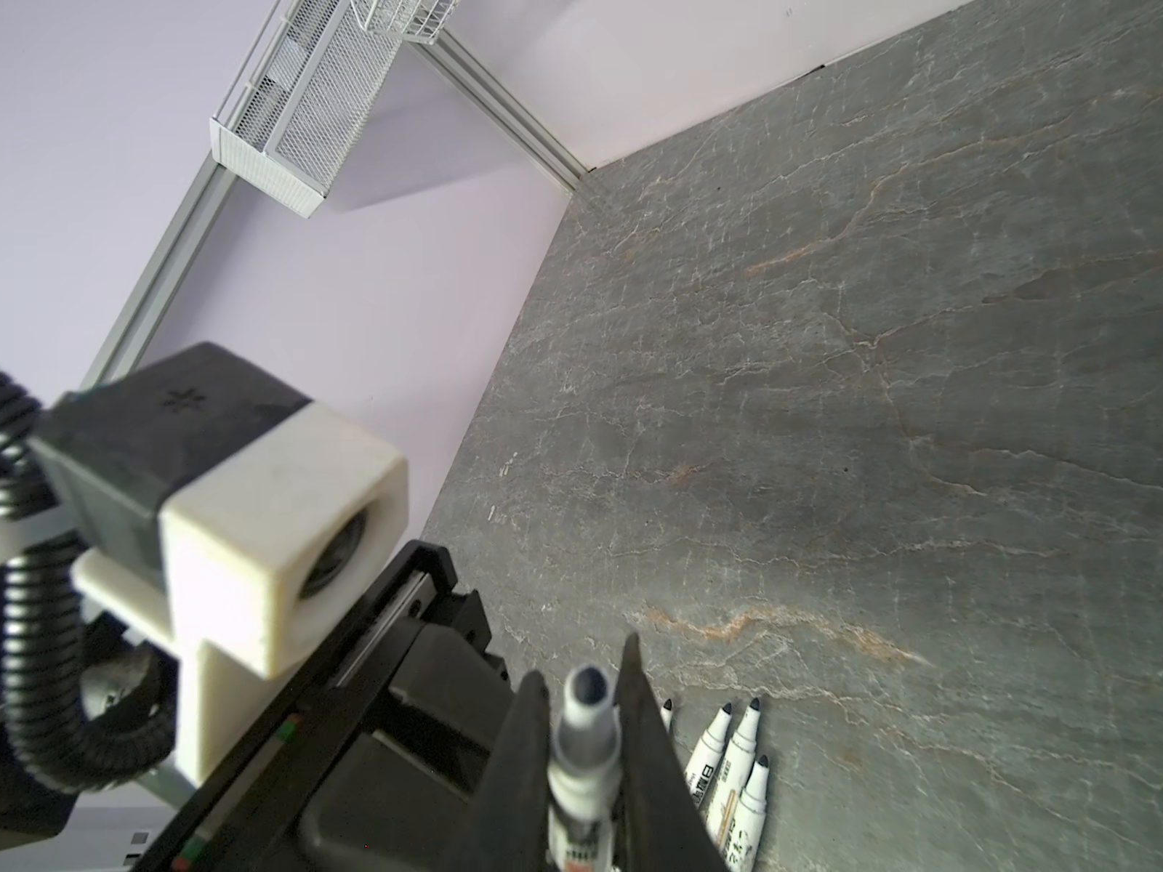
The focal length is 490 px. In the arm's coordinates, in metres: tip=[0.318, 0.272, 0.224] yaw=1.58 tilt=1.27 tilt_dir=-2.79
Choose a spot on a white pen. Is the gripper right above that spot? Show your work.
White pen: pixel (710, 746)
Spot straight below the gripper: (940, 758)
Gap right in the picture ≈ -0.108 m
Gap up in the picture ≈ 0.012 m
Picture right, in the arm's axes = (cos(yaw), sin(yaw)) = (cos(1.58), sin(1.58)) = (-0.009, 1.000)
Picture up, in the arm's axes = (-sin(yaw), cos(yaw)) = (-1.000, -0.009)
Move = gap right × picture right + gap up × picture up = -0.108 × (-0.009, 1.000) + 0.012 × (-1.000, -0.009) = (-0.011, -0.108) m
Target = tip + move = (0.318, 0.272) + (-0.011, -0.108) = (0.307, 0.164) m
Distance to move = √((-0.011)² + (-0.108)²) = 0.109 m
Lined up (within 0.02 m)? 0.109 ≥ 0.02, so no
